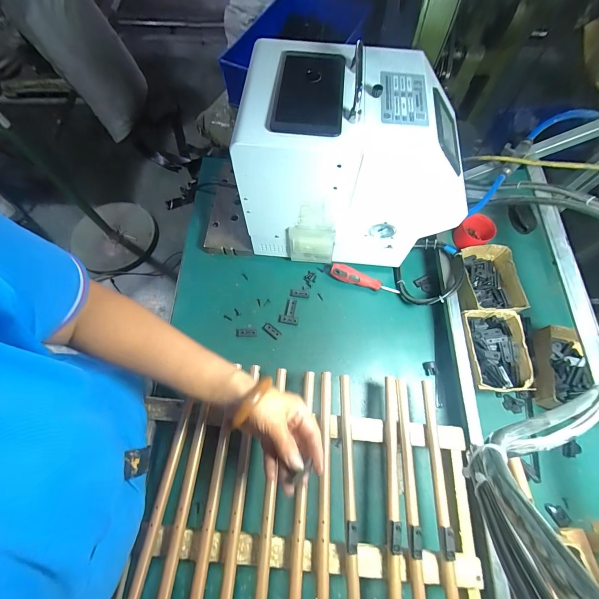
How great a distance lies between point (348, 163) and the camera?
38.3 cm

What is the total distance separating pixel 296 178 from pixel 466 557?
57.0cm

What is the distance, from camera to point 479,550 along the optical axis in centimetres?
41.3

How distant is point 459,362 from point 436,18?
681mm

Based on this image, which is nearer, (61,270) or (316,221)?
(61,270)

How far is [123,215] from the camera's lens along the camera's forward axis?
162.3cm

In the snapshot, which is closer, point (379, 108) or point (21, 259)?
point (21, 259)

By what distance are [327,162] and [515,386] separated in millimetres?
478

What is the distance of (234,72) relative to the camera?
1075 mm

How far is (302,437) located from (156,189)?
1.928 m

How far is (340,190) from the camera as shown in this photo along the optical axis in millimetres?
431

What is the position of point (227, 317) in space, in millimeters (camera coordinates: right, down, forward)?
(-141, 36, 586)

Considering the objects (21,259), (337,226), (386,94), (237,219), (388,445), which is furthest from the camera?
(237,219)

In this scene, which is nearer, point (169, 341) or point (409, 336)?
point (169, 341)

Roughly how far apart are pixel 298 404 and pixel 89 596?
268 millimetres

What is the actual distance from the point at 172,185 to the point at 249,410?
1859 millimetres

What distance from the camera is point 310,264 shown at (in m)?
0.627

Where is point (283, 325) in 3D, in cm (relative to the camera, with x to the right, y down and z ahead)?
(-3.1, 4.9, 57.4)

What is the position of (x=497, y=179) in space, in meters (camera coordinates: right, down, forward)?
(0.373, -0.227, 0.566)

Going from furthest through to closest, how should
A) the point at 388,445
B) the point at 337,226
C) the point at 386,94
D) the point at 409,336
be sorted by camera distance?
the point at 409,336
the point at 337,226
the point at 388,445
the point at 386,94

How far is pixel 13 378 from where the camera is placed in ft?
0.668

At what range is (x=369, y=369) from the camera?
0.554 meters

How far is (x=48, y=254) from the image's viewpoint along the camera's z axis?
283 mm
